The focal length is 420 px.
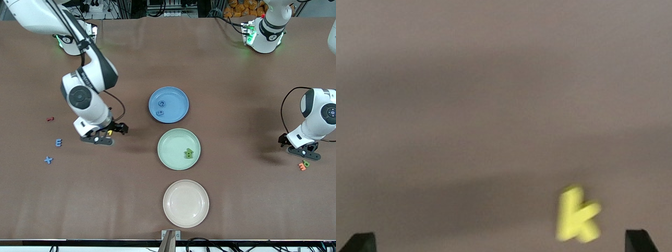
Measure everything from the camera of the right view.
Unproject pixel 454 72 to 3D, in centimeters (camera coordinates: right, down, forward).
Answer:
(-3.0, -3.3, 25.8)

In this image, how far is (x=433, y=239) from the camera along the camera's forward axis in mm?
289

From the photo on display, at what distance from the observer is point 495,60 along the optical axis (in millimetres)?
255

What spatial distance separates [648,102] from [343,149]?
0.194 metres

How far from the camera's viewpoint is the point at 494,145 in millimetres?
269

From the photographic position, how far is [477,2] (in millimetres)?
246

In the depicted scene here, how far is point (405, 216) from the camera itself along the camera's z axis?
0.937 feet

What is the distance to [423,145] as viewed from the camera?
272 mm

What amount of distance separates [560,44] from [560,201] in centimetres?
10.1

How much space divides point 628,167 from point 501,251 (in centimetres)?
10.0

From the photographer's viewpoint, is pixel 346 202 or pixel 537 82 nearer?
pixel 537 82

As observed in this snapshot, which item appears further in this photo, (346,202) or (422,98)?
(346,202)

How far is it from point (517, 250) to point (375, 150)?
0.112 m

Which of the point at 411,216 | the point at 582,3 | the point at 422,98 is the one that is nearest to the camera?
the point at 582,3

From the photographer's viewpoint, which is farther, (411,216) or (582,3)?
(411,216)

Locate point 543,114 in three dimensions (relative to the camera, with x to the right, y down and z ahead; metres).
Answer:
(0.025, -0.008, 0.261)

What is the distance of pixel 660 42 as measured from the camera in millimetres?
245

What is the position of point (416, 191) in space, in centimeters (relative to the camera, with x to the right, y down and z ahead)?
(-5.6, 4.1, 28.1)

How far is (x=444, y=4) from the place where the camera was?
0.248 m

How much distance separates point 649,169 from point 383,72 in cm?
17.7

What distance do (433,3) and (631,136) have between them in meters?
0.146

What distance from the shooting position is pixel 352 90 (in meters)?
0.266

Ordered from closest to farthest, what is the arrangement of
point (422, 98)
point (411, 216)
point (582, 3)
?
point (582, 3) → point (422, 98) → point (411, 216)
